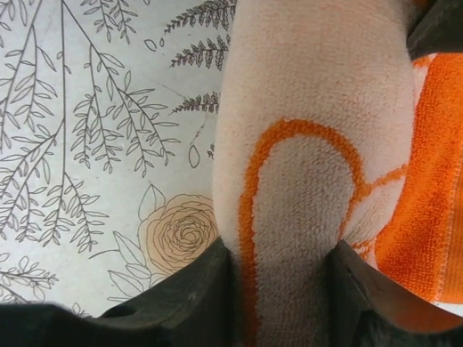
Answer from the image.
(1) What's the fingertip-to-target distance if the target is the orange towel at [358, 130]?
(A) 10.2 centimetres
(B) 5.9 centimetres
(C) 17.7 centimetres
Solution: B
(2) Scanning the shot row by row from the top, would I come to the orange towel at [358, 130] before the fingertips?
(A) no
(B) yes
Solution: B
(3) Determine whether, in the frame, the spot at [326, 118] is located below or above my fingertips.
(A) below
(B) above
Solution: B
